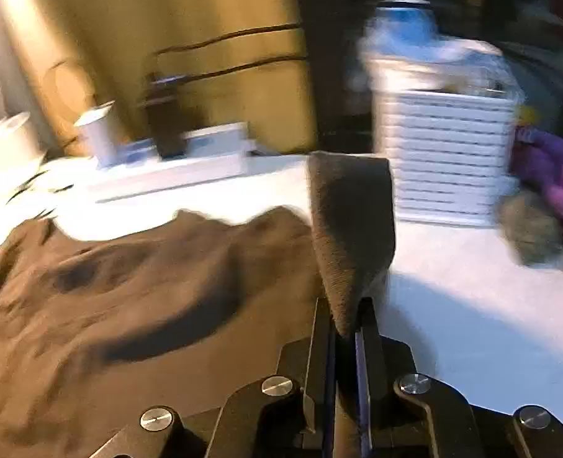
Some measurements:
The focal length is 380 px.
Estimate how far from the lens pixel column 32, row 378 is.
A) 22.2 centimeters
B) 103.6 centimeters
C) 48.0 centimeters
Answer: A
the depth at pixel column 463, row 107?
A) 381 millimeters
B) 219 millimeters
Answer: B
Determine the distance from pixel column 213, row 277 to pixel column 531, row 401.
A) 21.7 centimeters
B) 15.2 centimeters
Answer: A
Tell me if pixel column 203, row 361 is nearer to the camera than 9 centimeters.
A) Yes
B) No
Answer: B
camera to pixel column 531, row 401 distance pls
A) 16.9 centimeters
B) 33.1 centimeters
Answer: A
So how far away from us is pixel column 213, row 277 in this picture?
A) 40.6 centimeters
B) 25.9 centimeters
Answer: B
